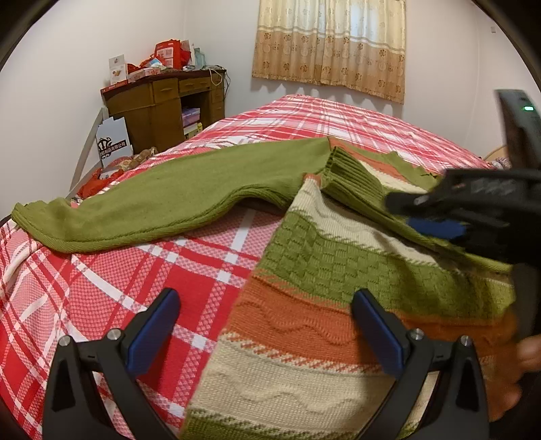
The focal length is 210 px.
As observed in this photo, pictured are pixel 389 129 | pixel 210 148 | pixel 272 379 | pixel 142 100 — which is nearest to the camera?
pixel 272 379

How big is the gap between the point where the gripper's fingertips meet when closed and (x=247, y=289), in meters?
0.034

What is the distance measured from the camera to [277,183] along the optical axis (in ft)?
0.494

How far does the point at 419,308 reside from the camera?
0.097m

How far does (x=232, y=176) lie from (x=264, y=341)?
0.140 meters

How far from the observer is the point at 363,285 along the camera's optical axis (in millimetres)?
110

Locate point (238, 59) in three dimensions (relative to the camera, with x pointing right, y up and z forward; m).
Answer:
(-0.257, 1.758, 1.578)

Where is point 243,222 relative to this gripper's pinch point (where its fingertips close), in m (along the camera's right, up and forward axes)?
(-0.014, 0.040, 0.017)

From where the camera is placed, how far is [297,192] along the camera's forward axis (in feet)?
0.484

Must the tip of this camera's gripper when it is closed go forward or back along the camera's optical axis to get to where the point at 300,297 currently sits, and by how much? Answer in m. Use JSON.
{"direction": "back", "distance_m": 0.028}

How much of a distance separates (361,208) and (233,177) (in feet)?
0.363

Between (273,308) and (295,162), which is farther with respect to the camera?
(295,162)

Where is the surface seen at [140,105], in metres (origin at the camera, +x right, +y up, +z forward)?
(-0.835, 0.848, 1.030)

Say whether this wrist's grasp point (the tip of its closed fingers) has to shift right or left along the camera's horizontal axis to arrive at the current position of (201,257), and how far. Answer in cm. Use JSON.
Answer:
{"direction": "left", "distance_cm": 3.9}

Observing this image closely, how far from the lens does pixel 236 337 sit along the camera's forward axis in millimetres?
83

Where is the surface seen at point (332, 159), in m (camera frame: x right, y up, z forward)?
(0.064, 0.066, 0.178)

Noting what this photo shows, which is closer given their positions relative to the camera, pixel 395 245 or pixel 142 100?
pixel 395 245

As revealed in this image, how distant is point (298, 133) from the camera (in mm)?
327

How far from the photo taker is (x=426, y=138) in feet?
1.971

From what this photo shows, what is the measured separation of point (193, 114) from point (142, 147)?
0.584 meters

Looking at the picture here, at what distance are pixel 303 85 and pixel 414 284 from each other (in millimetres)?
2127

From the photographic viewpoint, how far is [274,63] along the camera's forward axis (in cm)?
150.6

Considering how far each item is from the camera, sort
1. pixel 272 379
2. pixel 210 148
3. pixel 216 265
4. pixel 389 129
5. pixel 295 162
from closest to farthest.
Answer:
pixel 272 379 → pixel 216 265 → pixel 295 162 → pixel 210 148 → pixel 389 129

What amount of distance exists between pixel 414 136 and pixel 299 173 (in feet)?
2.263

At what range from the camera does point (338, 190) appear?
151mm

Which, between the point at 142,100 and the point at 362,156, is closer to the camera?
the point at 362,156

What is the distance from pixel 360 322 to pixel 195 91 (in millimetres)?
1893
